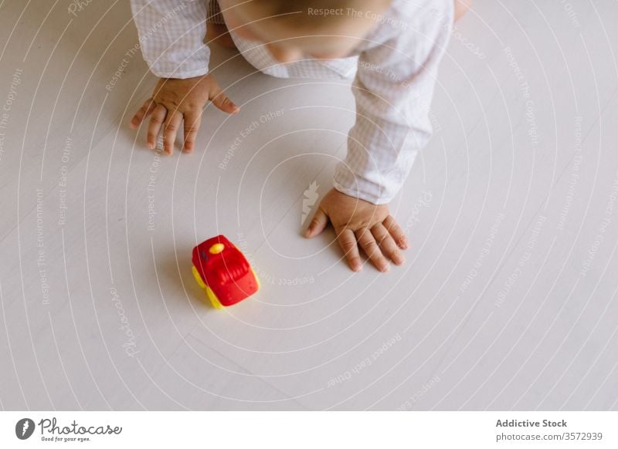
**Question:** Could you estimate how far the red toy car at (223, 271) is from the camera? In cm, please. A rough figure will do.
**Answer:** Around 108 centimetres.

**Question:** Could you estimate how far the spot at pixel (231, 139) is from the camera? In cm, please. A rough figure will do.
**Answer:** Around 122 centimetres.

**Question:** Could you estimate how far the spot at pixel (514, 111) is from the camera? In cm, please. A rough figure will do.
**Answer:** Around 126 centimetres.

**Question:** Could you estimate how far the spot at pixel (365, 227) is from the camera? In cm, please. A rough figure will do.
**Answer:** Around 117 centimetres.

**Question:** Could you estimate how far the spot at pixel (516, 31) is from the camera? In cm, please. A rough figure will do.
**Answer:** Around 132 centimetres.

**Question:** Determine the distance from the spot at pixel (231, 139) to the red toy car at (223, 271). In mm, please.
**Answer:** About 206 millimetres, straight-line.

